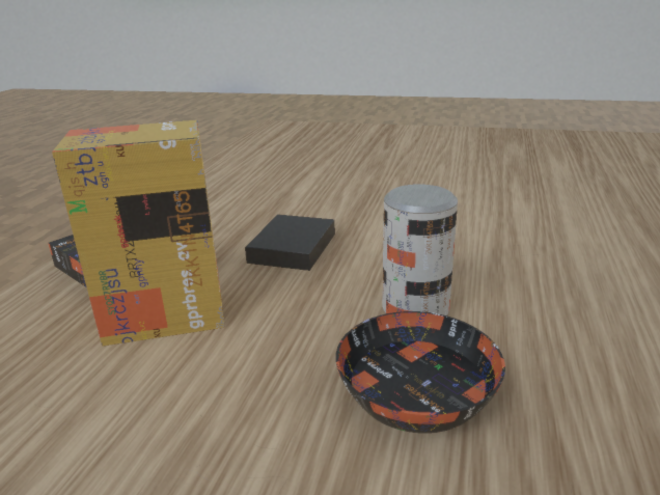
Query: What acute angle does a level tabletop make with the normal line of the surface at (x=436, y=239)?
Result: 0°
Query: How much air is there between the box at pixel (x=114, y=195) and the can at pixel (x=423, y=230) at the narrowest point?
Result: 15.6 cm
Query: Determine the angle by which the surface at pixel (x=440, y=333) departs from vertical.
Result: 26°
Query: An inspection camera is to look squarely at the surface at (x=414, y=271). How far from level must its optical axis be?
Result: 0°
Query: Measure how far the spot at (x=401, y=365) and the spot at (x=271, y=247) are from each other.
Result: 24.0 cm
